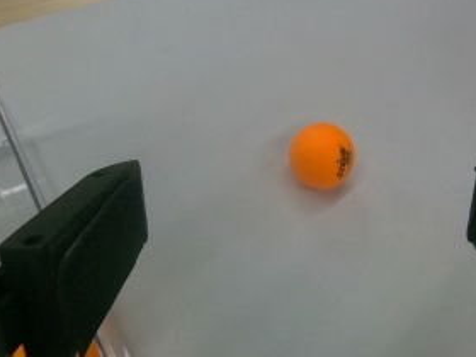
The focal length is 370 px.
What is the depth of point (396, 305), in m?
0.202
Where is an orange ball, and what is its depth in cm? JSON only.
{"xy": [322, 152], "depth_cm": 20.9}
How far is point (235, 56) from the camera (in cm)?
29.5
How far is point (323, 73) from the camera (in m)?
0.297
